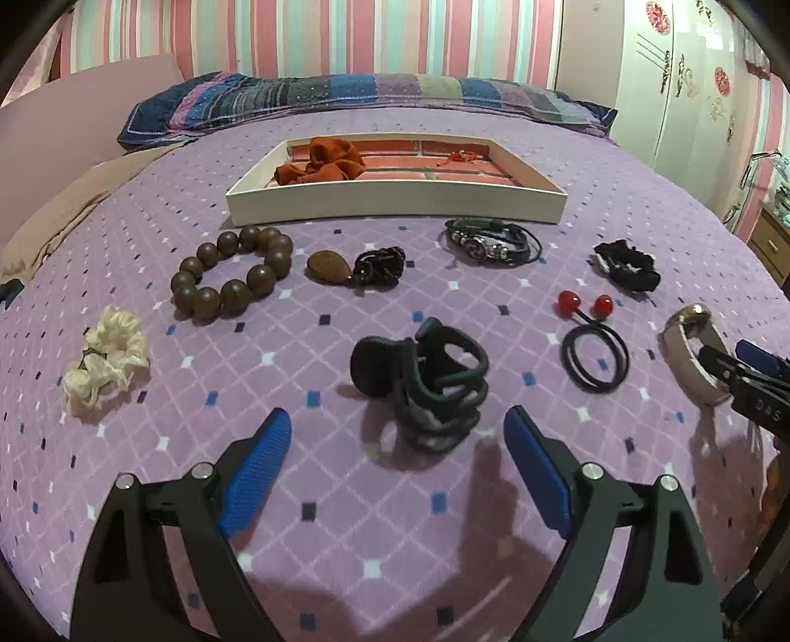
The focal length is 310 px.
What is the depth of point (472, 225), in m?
0.244
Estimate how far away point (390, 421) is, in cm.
12.9
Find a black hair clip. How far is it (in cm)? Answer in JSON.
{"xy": [415, 369], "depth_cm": 9.7}
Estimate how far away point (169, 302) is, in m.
0.176
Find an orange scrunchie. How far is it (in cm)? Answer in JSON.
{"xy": [335, 159], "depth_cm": 27.2}
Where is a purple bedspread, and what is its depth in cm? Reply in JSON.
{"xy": [413, 547], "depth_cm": 9.5}
